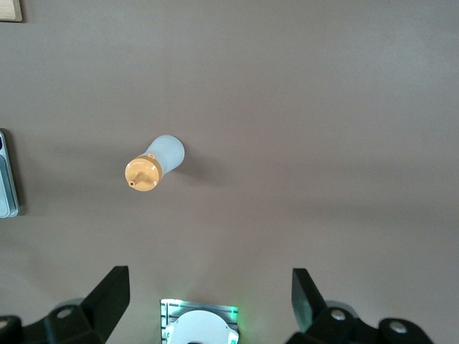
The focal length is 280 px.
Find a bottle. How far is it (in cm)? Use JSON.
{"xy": [165, 154], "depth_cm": 47.9}
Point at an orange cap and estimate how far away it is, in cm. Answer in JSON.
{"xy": [144, 171], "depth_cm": 41.7}
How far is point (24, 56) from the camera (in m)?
0.539
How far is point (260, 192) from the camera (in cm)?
58.5
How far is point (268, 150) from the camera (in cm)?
55.7
